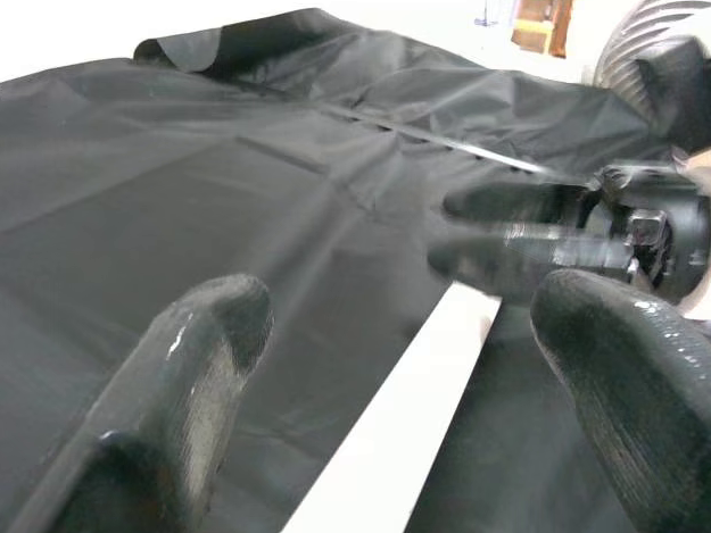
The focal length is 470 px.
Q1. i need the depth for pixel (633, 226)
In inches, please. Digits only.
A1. 6.6

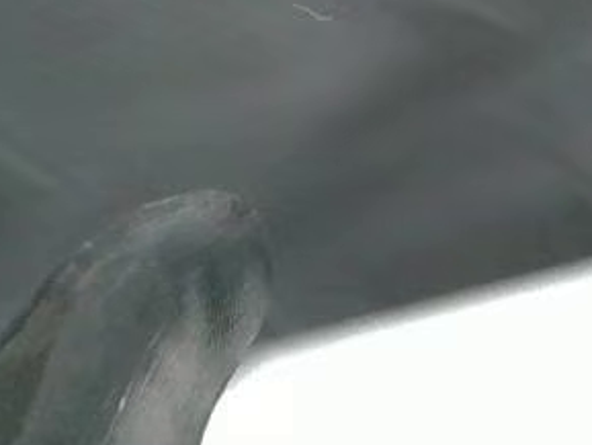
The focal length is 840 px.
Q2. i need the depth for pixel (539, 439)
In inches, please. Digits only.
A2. 4.9

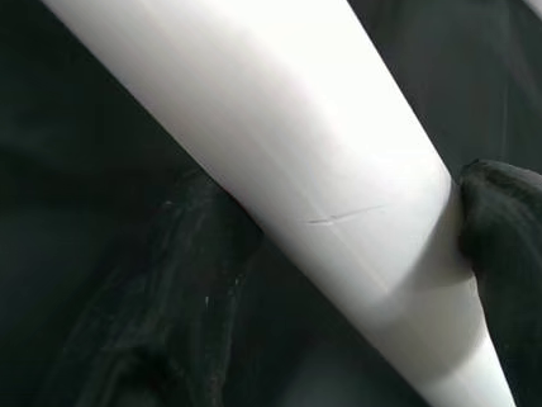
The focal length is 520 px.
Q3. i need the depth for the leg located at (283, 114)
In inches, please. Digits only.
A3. 2.7

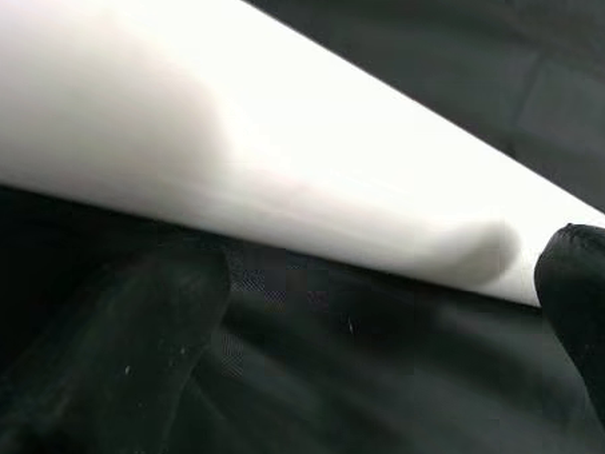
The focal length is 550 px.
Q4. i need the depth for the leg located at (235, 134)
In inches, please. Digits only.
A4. 3.0

